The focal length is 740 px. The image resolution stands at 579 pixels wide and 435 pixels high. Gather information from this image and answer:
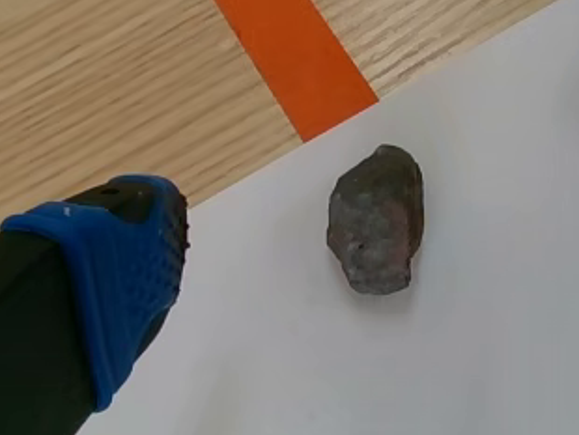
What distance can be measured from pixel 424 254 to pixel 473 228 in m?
0.012

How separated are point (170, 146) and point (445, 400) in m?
0.083

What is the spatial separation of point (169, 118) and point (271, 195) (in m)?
0.032

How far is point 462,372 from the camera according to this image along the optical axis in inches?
5.71

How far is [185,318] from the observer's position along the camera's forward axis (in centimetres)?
15.7

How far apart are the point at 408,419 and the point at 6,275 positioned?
0.286ft

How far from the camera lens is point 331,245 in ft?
0.494

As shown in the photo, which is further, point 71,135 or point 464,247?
point 71,135

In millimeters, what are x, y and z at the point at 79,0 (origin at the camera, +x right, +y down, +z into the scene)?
(-52, -54, 187)

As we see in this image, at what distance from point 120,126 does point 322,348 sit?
0.230 ft

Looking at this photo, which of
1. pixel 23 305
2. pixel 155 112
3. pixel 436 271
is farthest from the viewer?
pixel 155 112

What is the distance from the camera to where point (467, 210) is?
6.10 inches

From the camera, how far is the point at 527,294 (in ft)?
0.484

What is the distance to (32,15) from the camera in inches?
7.40

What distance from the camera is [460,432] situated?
142mm

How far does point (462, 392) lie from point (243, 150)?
0.233 ft

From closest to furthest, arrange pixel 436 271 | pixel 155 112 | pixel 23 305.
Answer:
pixel 23 305, pixel 436 271, pixel 155 112

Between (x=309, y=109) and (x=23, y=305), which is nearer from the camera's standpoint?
(x=23, y=305)

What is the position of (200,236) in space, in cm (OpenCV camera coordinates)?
(-1.9, 0.4, 16.2)

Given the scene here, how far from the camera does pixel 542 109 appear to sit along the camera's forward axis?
160mm

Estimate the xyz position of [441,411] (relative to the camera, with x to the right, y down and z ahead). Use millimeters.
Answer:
(30, 38, 143)

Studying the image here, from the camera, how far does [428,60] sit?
0.551 ft
